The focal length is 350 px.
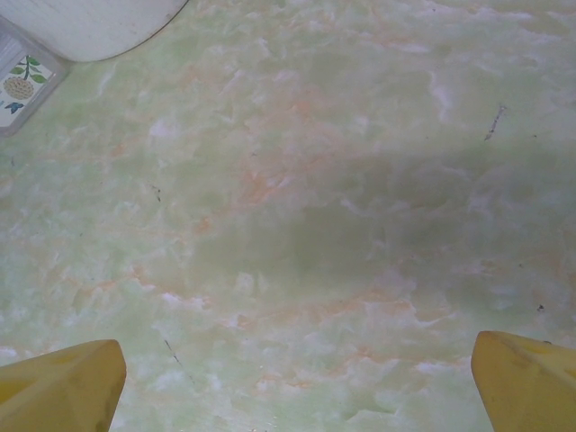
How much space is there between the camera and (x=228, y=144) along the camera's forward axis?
0.280 metres

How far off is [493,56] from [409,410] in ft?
0.768

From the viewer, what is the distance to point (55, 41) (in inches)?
13.25

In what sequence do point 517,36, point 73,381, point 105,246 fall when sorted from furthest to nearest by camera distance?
point 105,246, point 517,36, point 73,381

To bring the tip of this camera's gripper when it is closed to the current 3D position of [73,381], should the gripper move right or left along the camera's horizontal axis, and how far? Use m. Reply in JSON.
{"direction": "left", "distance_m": 0.049}

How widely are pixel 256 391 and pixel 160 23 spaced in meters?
0.340

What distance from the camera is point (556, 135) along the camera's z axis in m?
0.211

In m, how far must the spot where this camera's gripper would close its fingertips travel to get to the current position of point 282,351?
0.136

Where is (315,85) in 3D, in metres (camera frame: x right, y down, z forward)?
(0.019, -0.102, 0.273)

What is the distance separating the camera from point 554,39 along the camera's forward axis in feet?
0.752

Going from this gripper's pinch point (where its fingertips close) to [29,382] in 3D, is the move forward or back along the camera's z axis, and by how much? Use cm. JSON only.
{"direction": "back", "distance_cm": 2.3}

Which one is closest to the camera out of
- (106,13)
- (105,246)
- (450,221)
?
(450,221)

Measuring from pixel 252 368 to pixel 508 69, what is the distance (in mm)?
259

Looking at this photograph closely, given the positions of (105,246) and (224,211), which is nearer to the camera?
(224,211)

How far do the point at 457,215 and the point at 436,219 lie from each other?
0.040 ft

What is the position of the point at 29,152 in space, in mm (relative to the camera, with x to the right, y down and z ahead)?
(-263, -64, 348)

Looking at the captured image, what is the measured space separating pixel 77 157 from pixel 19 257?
0.336 feet

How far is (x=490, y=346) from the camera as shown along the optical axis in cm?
8.5

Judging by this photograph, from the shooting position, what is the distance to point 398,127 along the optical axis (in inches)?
9.55

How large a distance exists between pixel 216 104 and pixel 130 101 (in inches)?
3.71

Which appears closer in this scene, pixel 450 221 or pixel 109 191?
pixel 450 221

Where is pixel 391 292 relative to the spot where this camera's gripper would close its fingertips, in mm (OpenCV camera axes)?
(59, 9, 119)

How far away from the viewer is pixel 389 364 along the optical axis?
200mm

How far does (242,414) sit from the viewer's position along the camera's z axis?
0.705 feet

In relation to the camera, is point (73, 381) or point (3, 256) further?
point (3, 256)

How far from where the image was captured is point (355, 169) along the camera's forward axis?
24.2 centimetres

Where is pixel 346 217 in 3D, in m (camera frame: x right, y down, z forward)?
(0.038, 0.001, 0.234)
